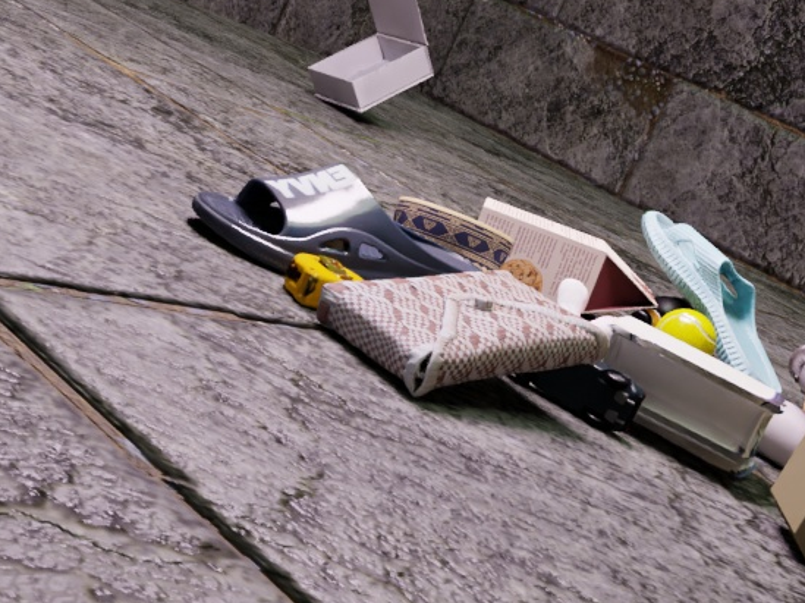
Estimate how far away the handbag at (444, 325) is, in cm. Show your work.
Edges: (347, 342), (597, 325)
True size ≈ 17.5 cm
Size in pixels = √((597 - 347)² + (342 - 325)²) = 251 px
Focal length ≈ 1350 px
Depth = focal length · true size / size in pixels = 1350 · 17.5 / 251 = 94.1 cm
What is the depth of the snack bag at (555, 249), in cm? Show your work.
Edges: (483, 223), (653, 292)
True size ≈ 19.7 cm
Size in pixels = √((653 - 483)² + (292 - 223)²) = 183 px
Depth = focal length · true size / size in pixels = 1350 · 19.7 / 183 = 145.3 cm
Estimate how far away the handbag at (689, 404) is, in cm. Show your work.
Edges: (595, 321), (774, 417)
True size ≈ 16.6 cm
Size in pixels = √((774 - 595)² + (417 - 321)²) = 203 px
Depth = focal length · true size / size in pixels = 1350 · 16.6 / 203 = 110.4 cm
